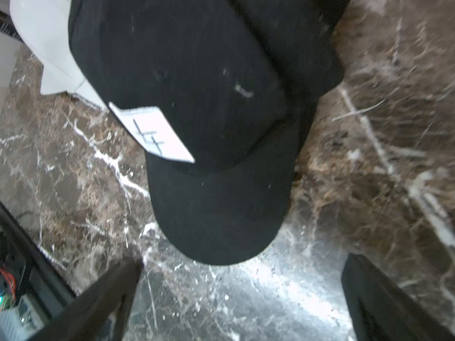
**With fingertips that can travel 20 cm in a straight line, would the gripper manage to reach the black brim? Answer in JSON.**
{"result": true}

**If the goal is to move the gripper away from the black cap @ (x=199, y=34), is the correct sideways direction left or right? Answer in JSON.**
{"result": "right"}

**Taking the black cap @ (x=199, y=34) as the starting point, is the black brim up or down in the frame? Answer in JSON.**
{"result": "down"}

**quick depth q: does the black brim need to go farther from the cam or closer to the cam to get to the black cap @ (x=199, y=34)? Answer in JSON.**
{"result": "closer"}

